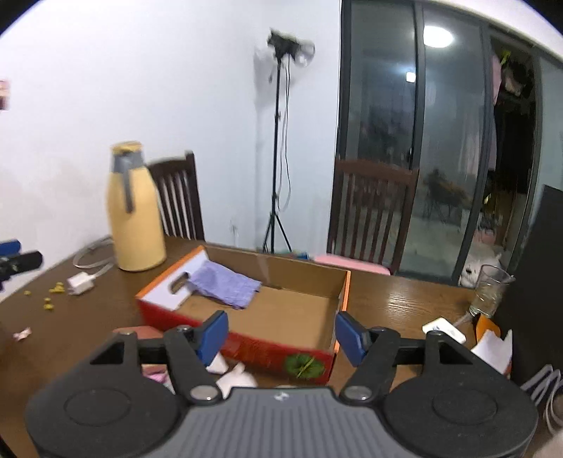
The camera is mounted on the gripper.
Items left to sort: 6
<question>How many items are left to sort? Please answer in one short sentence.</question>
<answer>There are 6 items left to sort.</answer>
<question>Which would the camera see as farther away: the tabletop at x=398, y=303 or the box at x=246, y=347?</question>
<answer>tabletop</answer>
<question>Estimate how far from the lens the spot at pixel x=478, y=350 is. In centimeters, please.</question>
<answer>36.4</answer>
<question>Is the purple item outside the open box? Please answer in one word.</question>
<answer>No</answer>
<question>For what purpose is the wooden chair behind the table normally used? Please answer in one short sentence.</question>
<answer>It is normally used for sitting.</answer>
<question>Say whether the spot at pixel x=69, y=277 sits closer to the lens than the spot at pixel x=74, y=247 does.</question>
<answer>Yes.</answer>
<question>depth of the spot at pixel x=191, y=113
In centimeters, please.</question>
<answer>110.1</answer>
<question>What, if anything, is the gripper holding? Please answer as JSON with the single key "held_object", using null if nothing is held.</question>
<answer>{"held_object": null}</answer>
